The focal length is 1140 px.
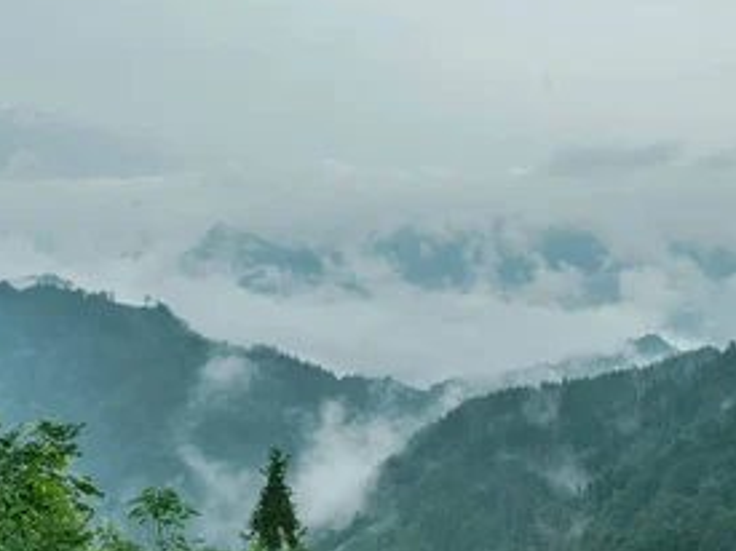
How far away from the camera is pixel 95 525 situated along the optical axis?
74.3ft

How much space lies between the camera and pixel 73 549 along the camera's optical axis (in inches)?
634

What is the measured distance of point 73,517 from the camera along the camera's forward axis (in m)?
20.6

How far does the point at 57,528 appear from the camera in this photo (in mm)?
16316

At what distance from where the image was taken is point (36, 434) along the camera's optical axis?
1891cm

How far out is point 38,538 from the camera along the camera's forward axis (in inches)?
607

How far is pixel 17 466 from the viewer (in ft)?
55.3

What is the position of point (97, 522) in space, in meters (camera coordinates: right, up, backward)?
(-5.51, -5.04, -23.41)

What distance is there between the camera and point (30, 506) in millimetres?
18366

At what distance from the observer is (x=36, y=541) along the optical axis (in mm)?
15244

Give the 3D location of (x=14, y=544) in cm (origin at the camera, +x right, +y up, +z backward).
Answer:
(-461, -350, -1499)
